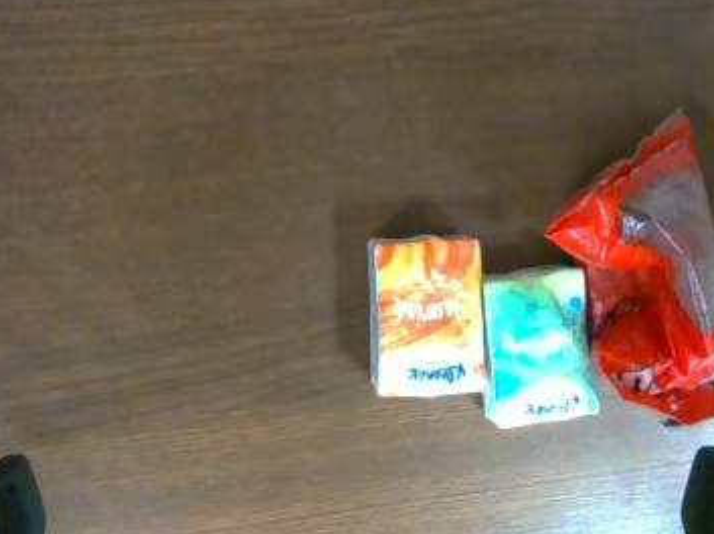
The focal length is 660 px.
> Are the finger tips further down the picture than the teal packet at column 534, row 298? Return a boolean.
true
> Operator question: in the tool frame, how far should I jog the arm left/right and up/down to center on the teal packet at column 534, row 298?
right 8.0 centimeters and down 8.5 centimeters
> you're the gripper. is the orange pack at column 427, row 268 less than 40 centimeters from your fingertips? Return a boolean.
true
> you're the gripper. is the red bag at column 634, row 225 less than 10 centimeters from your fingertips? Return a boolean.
false
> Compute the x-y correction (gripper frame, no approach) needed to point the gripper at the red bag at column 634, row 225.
right 12.5 centimeters and down 5.0 centimeters
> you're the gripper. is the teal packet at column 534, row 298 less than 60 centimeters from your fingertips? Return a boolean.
true
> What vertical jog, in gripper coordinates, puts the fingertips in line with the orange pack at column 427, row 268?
down 6.9 centimeters
